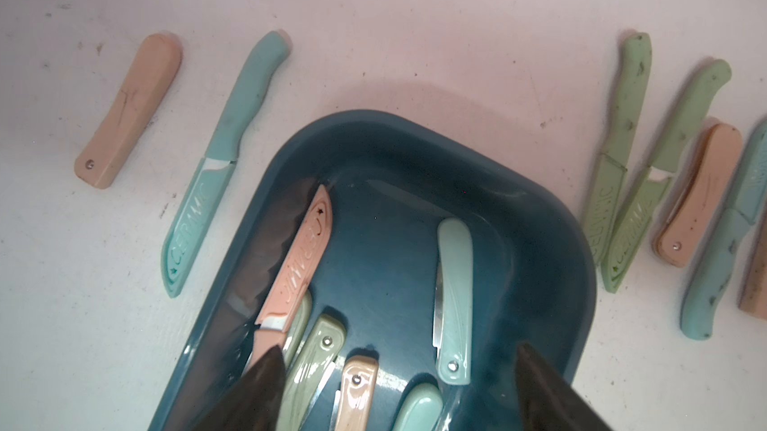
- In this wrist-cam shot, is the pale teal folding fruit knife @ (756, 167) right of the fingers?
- yes
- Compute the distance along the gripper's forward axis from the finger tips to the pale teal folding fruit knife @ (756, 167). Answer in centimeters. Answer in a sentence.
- Projected onto the approach axis, the distance from the fingertips to the pale teal folding fruit knife @ (756, 167) comes to 14.1 cm.
